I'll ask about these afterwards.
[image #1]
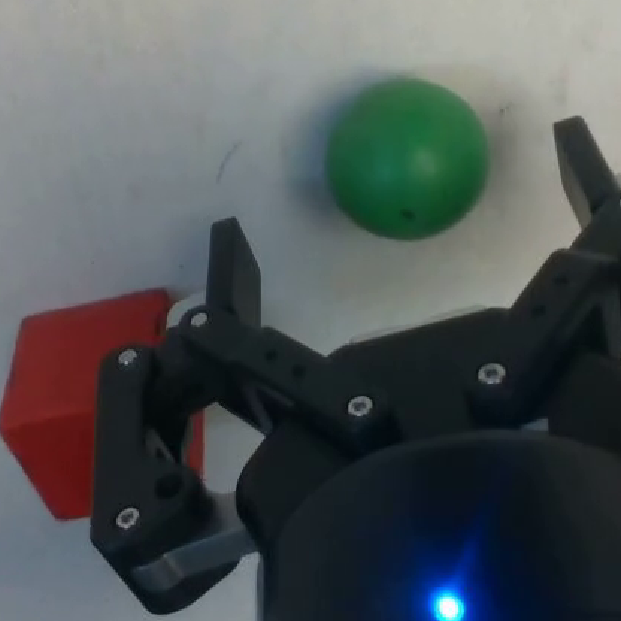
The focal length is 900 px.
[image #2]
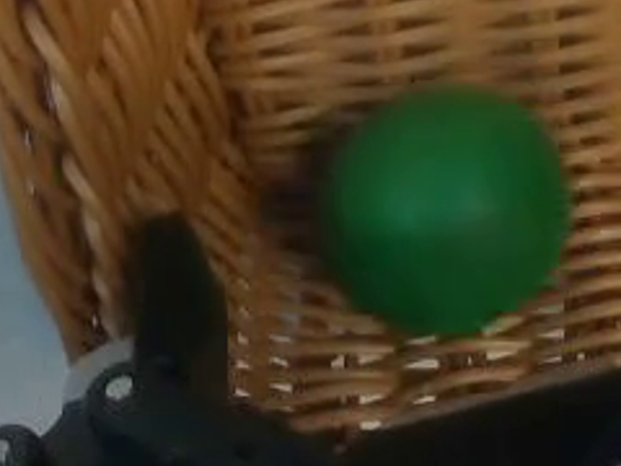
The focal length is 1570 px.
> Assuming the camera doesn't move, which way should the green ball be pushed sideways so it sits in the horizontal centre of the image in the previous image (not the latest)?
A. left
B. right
A
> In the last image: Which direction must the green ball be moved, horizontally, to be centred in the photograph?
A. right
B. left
B
